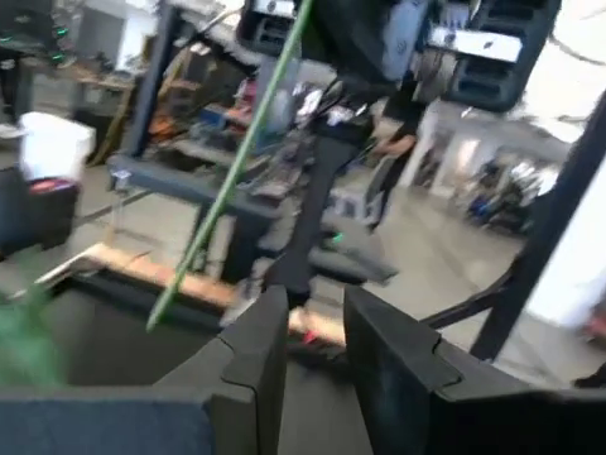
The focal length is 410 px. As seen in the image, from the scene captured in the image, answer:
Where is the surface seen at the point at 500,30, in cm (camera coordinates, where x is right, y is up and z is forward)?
(10.1, 10.1, 21.6)

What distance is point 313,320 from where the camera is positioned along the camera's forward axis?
2.671 feet

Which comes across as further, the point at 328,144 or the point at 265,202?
the point at 265,202

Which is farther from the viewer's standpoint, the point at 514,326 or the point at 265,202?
the point at 265,202

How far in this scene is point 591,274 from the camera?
376.9 cm

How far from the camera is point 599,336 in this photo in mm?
3727

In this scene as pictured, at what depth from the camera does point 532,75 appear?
0.205m

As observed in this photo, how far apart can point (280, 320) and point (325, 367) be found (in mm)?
669

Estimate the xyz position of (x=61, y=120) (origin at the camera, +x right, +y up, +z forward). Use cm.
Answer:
(-165.2, 72.9, 269.1)

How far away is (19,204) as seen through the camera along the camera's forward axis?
0.208 m

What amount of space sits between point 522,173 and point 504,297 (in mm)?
5611

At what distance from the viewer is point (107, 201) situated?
333.8 centimetres

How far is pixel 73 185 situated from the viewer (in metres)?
2.381

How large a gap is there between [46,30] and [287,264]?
4032 millimetres

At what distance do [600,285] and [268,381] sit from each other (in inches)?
180.37

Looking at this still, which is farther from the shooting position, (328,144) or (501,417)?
(328,144)

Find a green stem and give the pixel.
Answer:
[232, 177]

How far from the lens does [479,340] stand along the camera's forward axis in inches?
27.47
